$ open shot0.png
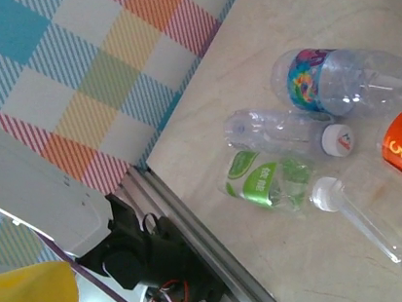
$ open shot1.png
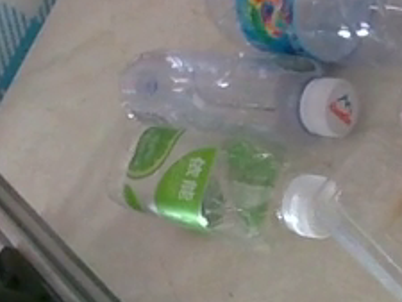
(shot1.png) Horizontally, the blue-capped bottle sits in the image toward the right.
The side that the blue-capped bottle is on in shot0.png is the right.
